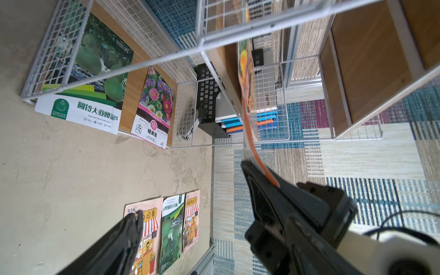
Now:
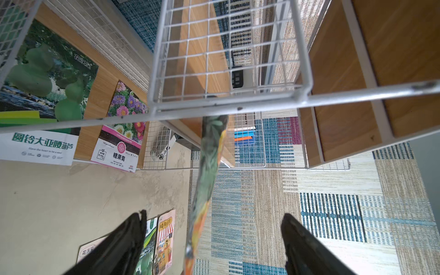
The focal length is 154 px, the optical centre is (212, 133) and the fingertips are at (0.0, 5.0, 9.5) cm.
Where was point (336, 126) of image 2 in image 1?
[364, 84]
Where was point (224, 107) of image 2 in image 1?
[260, 28]
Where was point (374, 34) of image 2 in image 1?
out of view
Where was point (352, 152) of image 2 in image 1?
[381, 102]
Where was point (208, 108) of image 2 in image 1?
[246, 32]
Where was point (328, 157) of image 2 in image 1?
[356, 117]
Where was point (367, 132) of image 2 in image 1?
[397, 78]
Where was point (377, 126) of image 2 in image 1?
[408, 66]
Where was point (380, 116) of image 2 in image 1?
[411, 55]
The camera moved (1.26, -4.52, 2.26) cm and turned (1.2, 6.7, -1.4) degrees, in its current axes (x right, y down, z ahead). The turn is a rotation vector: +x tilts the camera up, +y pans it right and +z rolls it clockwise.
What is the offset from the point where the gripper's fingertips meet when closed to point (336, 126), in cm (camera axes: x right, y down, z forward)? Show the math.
Match in image 1: (364, 84)
Lens distortion: small
Corrected for the turn = (364, 84) rotated by (-1.2, -6.7, 1.4) degrees = (332, 95)
Disparity in y = 95 - 126 = -31 px
Pixels from centre = 95 - 133 = -38 px
Depth = (focal length × move down - pixels from centre × move ahead) / disparity = (154 × (-4.52) - (-38) × 2.26) / (-31) = (-696.08 - (-85.88)) / (-31) = -610.2 / (-31) = 19.7 cm
Right of the camera ≈ 16.0 cm
Down from the camera ≈ -0.8 cm
From the fingertips = (right, down, depth) - fingertips = (16.0, -0.8, 19.7) - (0.0, 5.0, 9.5) = (16.0, -5.8, 10.2) cm
Between the fingers? no
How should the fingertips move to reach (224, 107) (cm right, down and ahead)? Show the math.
Match in image 1: (260, 28)
Lens distortion: small
Corrected for the turn = (260, 28) rotated by (-1.2, -6.7, 1.4) degrees = (243, 37)
Disparity in y = 37 - 107 = -70 px
Pixels from centre = 37 - 133 = -96 px
Depth = (focal length × move down - pixels from centre × move ahead) / disparity = (154 × (-4.52) - (-96) × 2.26) / (-70) = (-696.08 - (-216.96)) / (-70) = -479.12 / (-70) = 6.8 cm
Right of the camera = (x - centre x) × depth / focal length = (224 - 212) × 6.8 / 154 = 0.5 cm
Down from the camera = (y - centre y) × depth / focal length = (107 - 133) × 6.8 / 154 = -1.1 cm
From the fingertips = (right, down, depth) - fingertips = (0.5, -1.1, 6.8) - (0.0, 5.0, 9.5) = (0.5, -6.1, -2.7) cm
Between the fingers? no
